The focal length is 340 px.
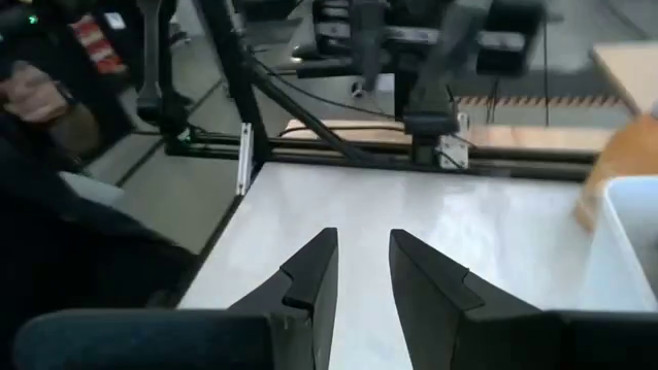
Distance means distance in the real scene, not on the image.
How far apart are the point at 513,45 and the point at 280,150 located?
577 millimetres

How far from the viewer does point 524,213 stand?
0.587m

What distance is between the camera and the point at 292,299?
0.062 meters

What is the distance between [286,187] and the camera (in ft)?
2.348

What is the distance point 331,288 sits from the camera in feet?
0.280

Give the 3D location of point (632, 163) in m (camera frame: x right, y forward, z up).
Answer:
(0.393, 0.427, 0.028)

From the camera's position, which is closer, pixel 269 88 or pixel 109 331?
pixel 109 331

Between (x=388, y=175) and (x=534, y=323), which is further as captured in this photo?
(x=388, y=175)

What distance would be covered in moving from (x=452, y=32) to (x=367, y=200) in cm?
40.6

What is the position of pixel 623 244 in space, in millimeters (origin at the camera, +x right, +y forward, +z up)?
(257, 287, -52)

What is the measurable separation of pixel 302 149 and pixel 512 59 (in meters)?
0.547

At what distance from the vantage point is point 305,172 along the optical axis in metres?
0.748

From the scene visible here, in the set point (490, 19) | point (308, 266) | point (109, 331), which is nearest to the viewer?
point (109, 331)

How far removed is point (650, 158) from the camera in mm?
411

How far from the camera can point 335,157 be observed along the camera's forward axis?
2.464 feet

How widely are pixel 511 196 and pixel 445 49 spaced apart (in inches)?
16.89

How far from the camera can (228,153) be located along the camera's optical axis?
0.805 metres

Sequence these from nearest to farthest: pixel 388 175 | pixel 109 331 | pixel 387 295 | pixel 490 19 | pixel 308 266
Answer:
pixel 109 331 → pixel 308 266 → pixel 490 19 → pixel 387 295 → pixel 388 175

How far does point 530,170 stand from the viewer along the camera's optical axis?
0.636 metres

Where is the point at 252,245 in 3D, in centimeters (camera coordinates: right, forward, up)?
(-13.9, 60.4, -11.0)

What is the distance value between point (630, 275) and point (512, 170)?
39.9 centimetres

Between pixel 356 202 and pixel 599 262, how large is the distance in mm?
392

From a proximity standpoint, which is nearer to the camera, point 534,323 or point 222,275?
point 534,323
